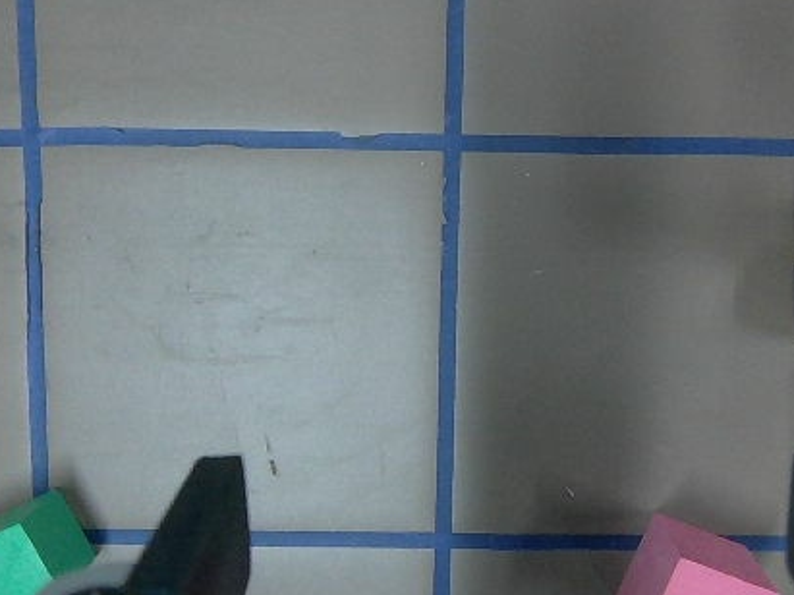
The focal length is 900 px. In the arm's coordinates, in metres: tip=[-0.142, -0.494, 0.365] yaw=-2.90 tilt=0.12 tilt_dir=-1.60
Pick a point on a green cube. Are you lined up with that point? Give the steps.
Green cube: at (35, 543)
Where the gripper would land: (467, 262)
Gap right in the image ≈ -0.235 m
Gap up in the image ≈ -0.145 m
Image right, in the arm's axes = (cos(yaw), sin(yaw)) = (cos(-2.90), sin(-2.90)) = (-0.971, -0.239)
Image up, in the arm's axes = (-sin(yaw), cos(yaw)) = (0.239, -0.971)
Move = gap right · image right + gap up · image up = -0.235 · (-0.971, -0.239) + (-0.145) · (0.239, -0.971) = (0.194, 0.197) m
Target = tip + move = (-0.142, -0.494) + (0.194, 0.197) = (0.052, -0.297) m
Distance to move = √(0.194² + 0.197²) = 0.276 m
Lined up (within 0.02 m)? 0.276 ≥ 0.02, so no
